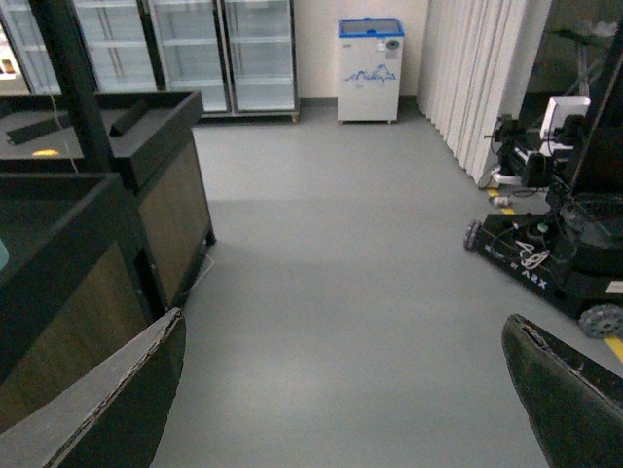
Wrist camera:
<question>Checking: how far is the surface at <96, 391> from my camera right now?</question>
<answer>~69 millimetres</answer>
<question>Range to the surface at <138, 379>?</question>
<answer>~76 millimetres</answer>
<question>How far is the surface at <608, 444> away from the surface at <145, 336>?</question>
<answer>~92 millimetres</answer>
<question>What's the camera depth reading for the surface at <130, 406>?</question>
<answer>~75 millimetres</answer>
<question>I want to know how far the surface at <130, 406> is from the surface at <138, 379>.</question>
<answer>~5 millimetres</answer>
